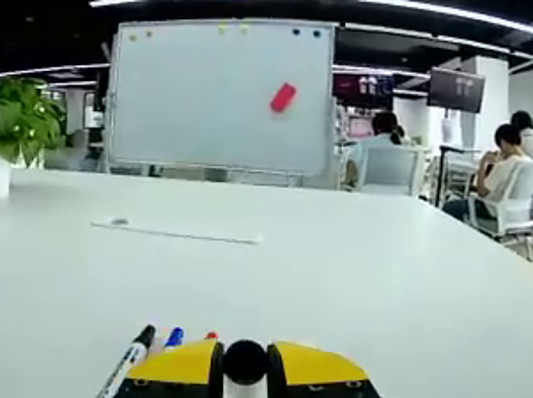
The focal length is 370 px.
Edge to edge, how wide is the whiteboard, in metres? 0.59 meters.
